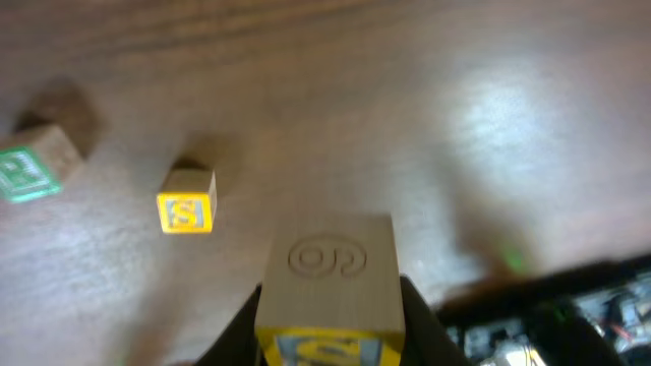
The point at (387, 20) has a depth from the camera of 20.0 cm.
Between the grained worktop @ (427, 92) and the point at (465, 294), the object deeper in the scene is the point at (465, 294).
The camera depth at the yellow-faced wooden cube @ (331, 266) is 7.1 cm.
